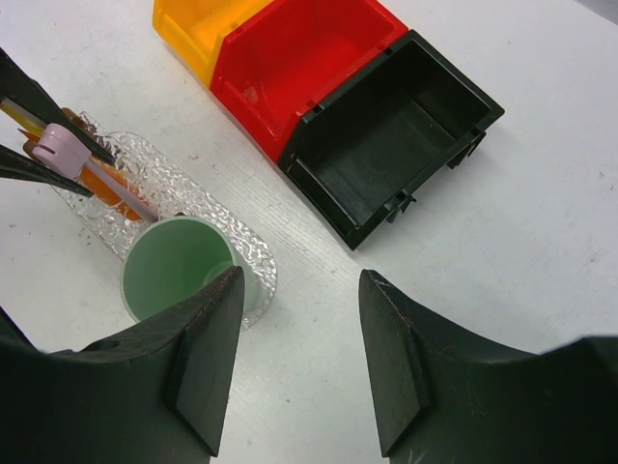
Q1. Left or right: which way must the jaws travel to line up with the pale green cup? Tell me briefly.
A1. Left.

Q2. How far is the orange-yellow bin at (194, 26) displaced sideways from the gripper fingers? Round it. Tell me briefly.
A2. Something like 14 centimeters left.

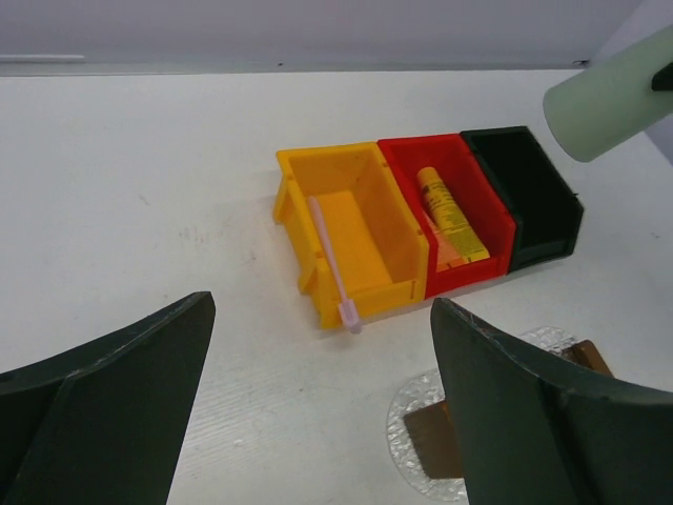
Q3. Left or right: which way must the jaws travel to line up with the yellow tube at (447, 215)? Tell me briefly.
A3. Right.

